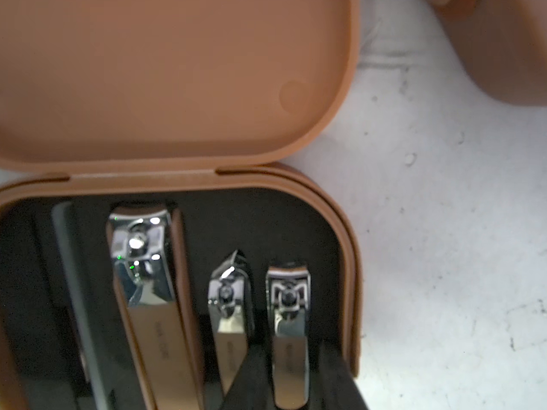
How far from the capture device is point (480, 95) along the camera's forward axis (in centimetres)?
8.5

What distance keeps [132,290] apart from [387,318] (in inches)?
3.44

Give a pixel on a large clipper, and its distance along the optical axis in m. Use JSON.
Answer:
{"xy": [155, 323], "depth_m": 0.084}

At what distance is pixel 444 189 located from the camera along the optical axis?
0.307 ft

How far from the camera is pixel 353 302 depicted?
0.08 m

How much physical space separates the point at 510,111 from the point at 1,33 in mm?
145

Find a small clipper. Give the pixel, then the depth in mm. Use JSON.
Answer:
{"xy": [287, 302], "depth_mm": 85}

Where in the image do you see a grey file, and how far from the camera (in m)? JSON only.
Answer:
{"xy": [80, 302], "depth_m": 0.087}

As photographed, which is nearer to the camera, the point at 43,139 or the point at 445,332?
the point at 43,139

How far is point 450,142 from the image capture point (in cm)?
8.9

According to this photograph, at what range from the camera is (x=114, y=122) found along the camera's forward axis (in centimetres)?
7.9

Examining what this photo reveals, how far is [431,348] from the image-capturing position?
111 mm

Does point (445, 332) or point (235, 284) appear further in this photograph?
point (445, 332)

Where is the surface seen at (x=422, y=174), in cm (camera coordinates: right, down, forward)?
(5.0, -0.9, 9.2)

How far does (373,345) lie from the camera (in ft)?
0.36

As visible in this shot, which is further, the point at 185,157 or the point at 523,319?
the point at 523,319

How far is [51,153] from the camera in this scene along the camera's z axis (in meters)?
0.08

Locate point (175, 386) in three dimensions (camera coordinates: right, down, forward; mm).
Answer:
(-30, 52, 92)

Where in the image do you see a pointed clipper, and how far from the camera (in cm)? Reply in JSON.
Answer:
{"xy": [230, 302], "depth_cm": 8.6}

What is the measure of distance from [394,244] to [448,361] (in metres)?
0.06

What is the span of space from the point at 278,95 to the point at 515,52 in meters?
0.06
